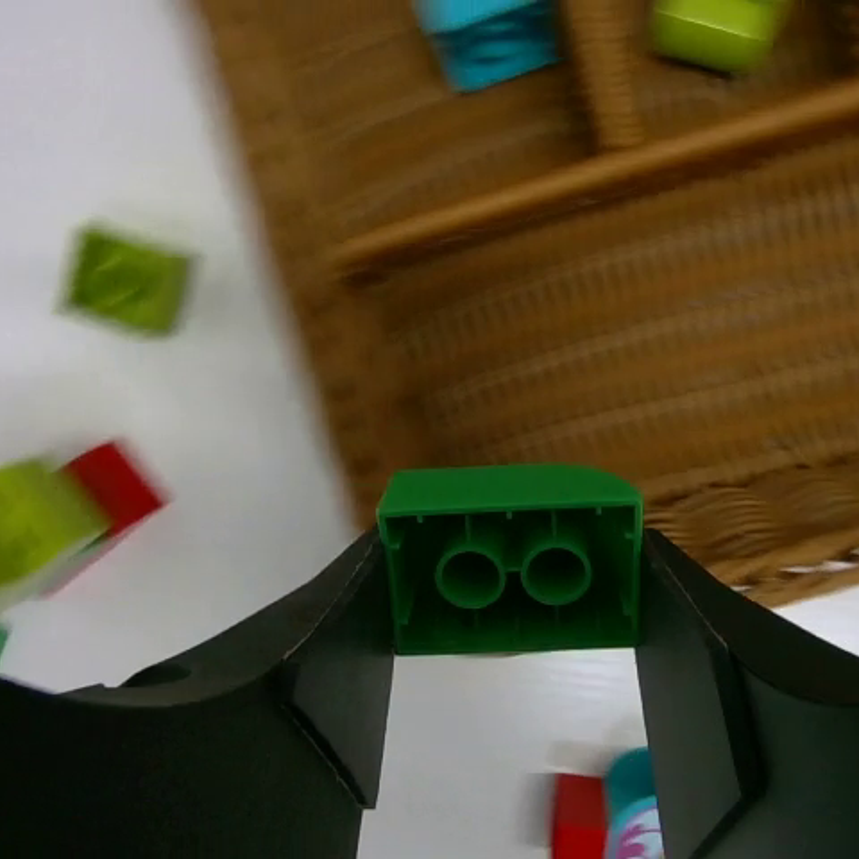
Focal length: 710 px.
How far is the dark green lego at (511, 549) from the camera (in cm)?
13.1
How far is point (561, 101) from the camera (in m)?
0.236
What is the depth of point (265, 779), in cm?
6.5
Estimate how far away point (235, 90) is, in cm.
18.9
